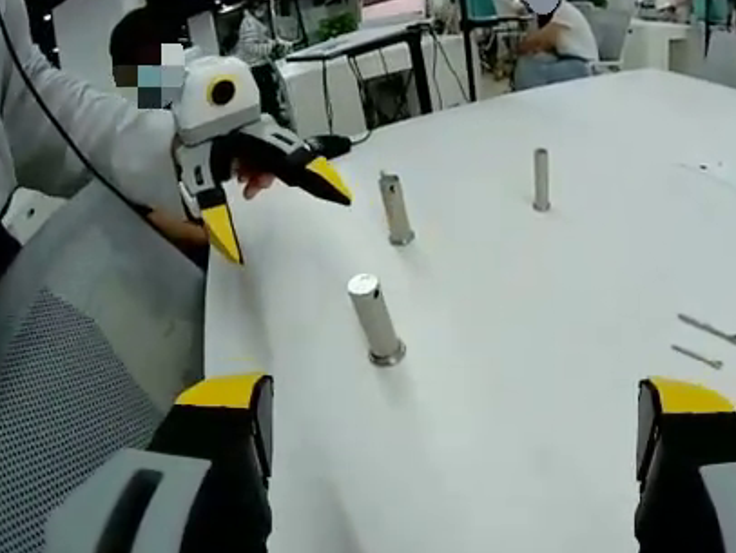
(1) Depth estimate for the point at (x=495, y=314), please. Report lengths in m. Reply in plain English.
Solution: Relative to the camera, the point at (x=495, y=314) sits at a depth of 0.264 m.
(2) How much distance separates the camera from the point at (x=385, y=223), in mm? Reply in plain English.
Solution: Measured from the camera, the point at (x=385, y=223) is 400 mm away.
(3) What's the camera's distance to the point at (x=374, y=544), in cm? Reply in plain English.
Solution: The point at (x=374, y=544) sits 16.1 cm from the camera.
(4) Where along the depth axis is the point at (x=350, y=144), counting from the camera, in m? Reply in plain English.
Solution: In this image, the depth of the point at (x=350, y=144) is roughly 0.604 m.
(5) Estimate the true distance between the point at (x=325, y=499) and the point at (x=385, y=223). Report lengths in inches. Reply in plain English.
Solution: From the point at (x=325, y=499) to the point at (x=385, y=223) it is 11.1 in.
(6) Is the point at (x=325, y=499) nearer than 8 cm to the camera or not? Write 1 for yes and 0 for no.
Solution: 0
